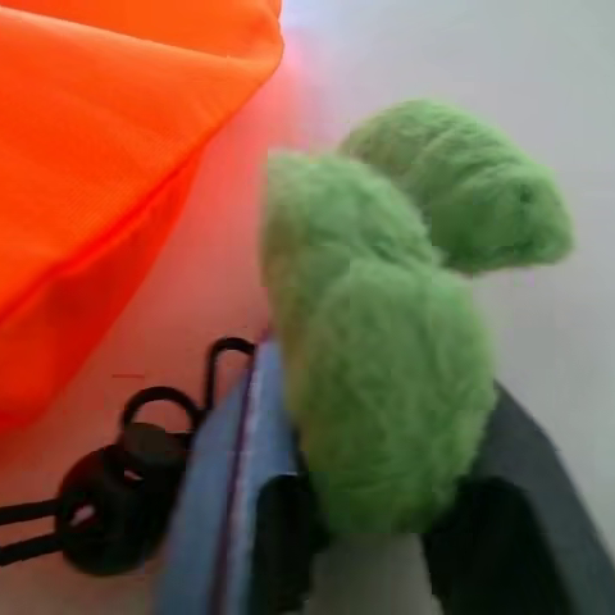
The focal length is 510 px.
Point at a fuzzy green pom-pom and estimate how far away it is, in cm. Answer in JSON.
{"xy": [492, 208], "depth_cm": 6.7}
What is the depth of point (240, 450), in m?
0.063
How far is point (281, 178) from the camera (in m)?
0.064
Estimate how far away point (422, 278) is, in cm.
6.0
